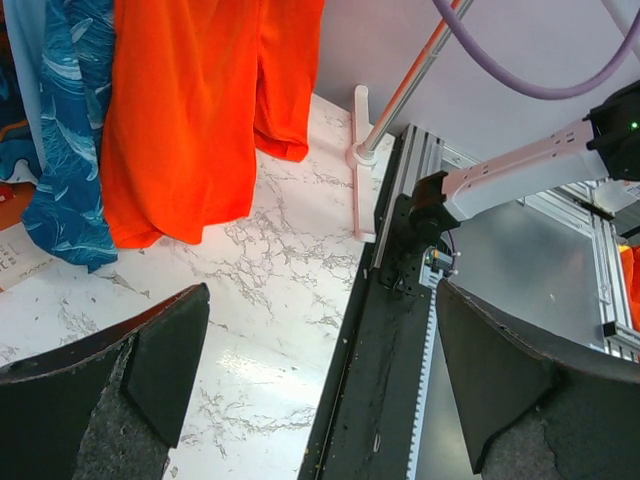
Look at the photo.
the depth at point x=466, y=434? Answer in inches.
4.6 inches
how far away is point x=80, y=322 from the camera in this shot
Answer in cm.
46.5 centimeters
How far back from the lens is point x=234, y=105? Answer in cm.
52.4 centimeters
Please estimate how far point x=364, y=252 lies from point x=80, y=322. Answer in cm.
41.9 centimeters
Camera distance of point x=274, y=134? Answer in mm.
639 millimeters
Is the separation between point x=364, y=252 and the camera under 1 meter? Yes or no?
Yes
